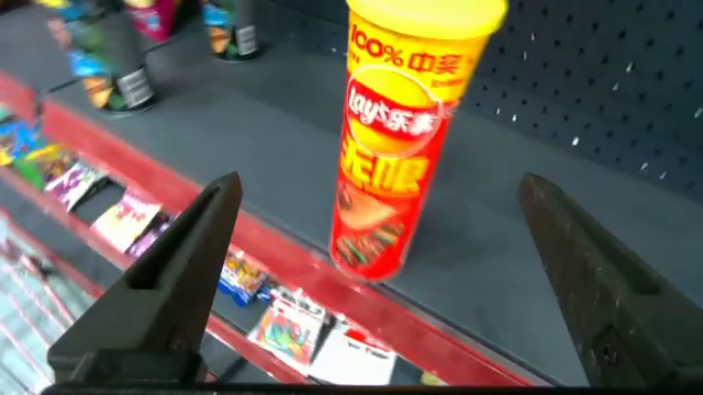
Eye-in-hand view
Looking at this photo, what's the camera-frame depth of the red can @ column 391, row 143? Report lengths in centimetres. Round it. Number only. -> 17
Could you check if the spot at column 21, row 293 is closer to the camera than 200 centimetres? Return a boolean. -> True
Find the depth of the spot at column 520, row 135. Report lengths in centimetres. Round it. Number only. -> 46
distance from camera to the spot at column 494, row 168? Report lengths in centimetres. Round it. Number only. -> 41
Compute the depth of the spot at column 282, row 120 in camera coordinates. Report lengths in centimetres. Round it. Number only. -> 42
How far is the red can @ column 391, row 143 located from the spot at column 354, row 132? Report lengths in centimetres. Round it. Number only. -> 2
